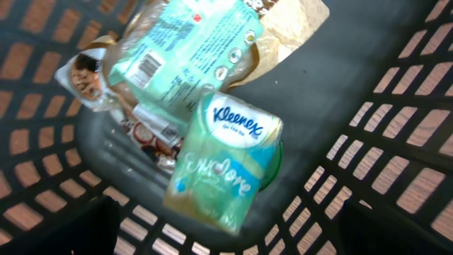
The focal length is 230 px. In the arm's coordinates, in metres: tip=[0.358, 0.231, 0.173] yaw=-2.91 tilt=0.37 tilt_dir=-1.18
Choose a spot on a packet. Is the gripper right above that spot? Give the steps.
Packet: pixel (231, 139)
Spot straight below the gripper: (229, 181)
Offset right in the image ≈ 0.001 m
Offset up in the image ≈ 0.025 m
Image right, in the arm's axes = (cos(yaw), sin(yaw)) = (cos(-2.91), sin(-2.91)) = (-0.973, -0.230)
Image up, in the arm's axes = (-sin(yaw), cos(yaw)) = (0.230, -0.973)
Move = offset right × image right + offset up × image up = 0.001 × (-0.973, -0.230) + 0.025 × (0.230, -0.973) = (0.005, -0.025) m
Target = tip + move = (0.358, 0.231) + (0.005, -0.025) = (0.363, 0.206) m
Length of the move = √(0.005² + (-0.025)²) = 0.025 m
Lined up (within 0.02 m)? 0.025 ≥ 0.02, so no
